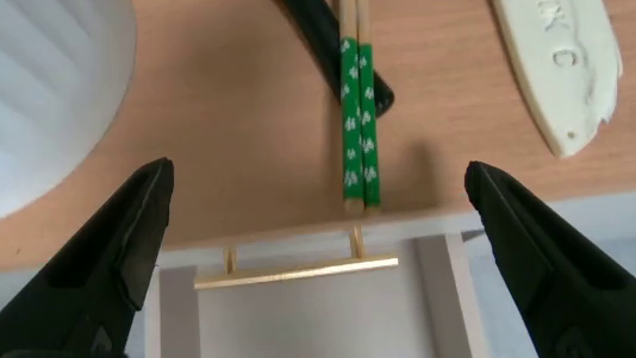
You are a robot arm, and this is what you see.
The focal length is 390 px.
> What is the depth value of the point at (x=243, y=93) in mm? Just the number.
192
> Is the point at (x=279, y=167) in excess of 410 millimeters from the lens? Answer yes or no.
No
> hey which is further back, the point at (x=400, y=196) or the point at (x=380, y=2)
point at (x=380, y=2)
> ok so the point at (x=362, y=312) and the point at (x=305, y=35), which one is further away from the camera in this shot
point at (x=362, y=312)
